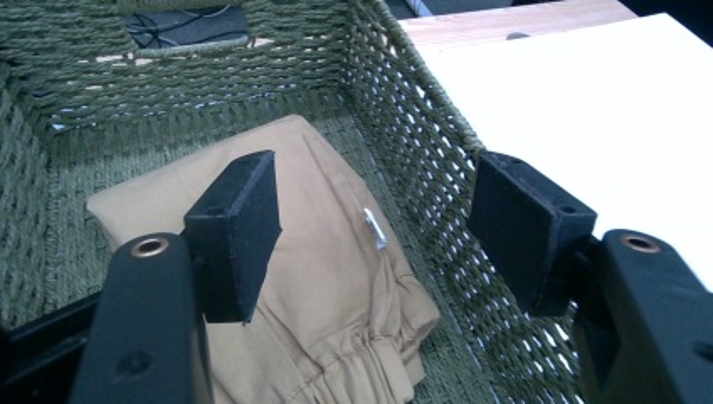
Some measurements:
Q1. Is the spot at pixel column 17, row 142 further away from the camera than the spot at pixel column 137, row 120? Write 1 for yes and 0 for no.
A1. 0

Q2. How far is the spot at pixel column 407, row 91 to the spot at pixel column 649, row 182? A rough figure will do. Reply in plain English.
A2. A straight line from the spot at pixel column 407, row 91 to the spot at pixel column 649, row 182 would be 12 in long.

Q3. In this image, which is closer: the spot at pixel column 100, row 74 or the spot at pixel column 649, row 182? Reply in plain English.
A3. Measured from the camera, the closer of the spot at pixel column 100, row 74 and the spot at pixel column 649, row 182 is the spot at pixel column 100, row 74.

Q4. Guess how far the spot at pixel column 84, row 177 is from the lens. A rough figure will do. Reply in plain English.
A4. The spot at pixel column 84, row 177 sits 11 in from the camera.

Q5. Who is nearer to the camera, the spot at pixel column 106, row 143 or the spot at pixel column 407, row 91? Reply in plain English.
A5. In the depth comparison of the spot at pixel column 106, row 143 and the spot at pixel column 407, row 91, the closer one is the spot at pixel column 407, row 91.

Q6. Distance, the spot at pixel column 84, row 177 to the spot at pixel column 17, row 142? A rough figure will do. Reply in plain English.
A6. Measured in 3D, the distance from the spot at pixel column 84, row 177 to the spot at pixel column 17, row 142 is 2 in.

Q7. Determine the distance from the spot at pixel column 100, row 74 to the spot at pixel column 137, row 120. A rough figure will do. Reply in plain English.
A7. Taking depth into account, the spot at pixel column 100, row 74 and the spot at pixel column 137, row 120 are 2 in apart.

